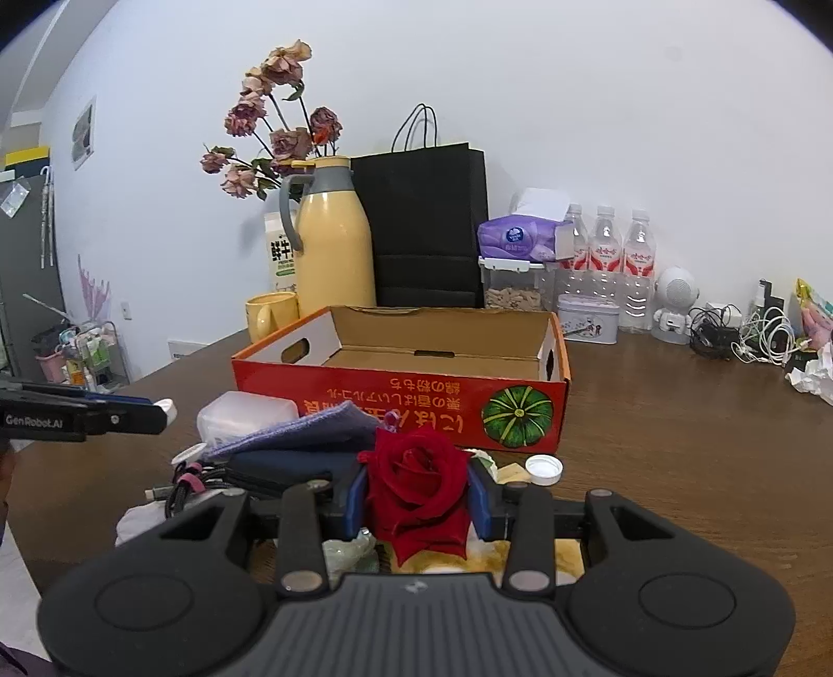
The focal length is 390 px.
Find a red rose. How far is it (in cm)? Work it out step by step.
Pixel: (419, 485)
Edges: (415, 430), (415, 555)
Span in the image = 555 − 430 = 125 px
Actual span ≈ 4.1 cm
Distance from the camera = focal length × actual span / span in the image = 390 × 4.1 / 125 = 12.8 cm
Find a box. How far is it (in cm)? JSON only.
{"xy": [401, 386], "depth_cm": 32.4}
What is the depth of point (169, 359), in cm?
134.4
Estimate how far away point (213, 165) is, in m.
0.680
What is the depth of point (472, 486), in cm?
11.1
